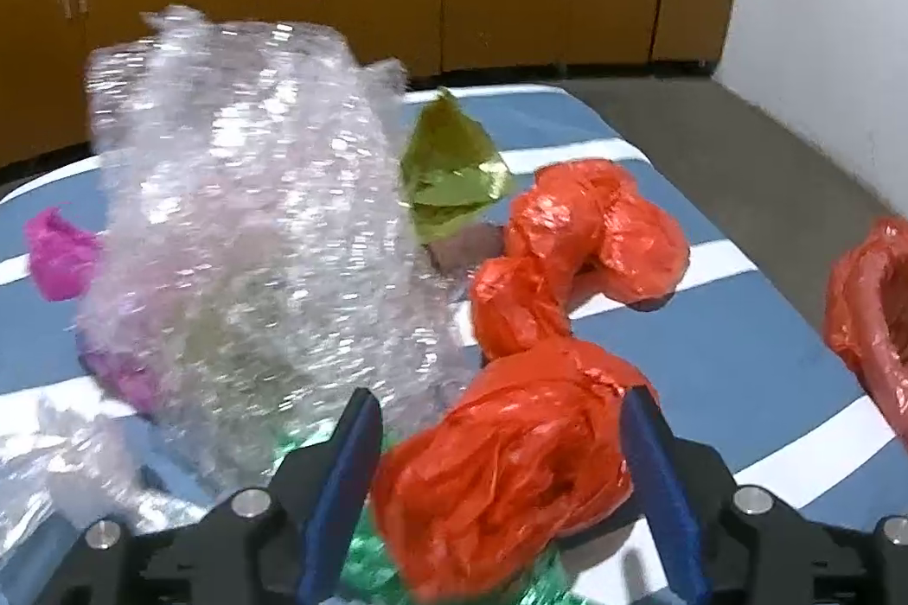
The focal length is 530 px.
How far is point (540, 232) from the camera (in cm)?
24.3
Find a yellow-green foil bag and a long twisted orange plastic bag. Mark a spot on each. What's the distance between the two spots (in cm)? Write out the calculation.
Yellow-green foil bag: at (450, 174), depth ≈ 26.4 cm
Long twisted orange plastic bag: at (506, 476), depth ≈ 11.5 cm
Difference in the image plane ≈ 10.0 cm
Depth difference = 26.4 - 11.5 = 14.9 cm
Distance = √(difference in the image plane² + depth difference²) = √(10.0² + 14.9²) = 17.9 cm
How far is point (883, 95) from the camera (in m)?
1.29
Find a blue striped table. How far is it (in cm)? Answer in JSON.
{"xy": [748, 312], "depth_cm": 26.5}
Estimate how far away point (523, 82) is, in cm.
180.1
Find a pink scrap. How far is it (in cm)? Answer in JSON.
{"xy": [60, 250], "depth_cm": 16.1}
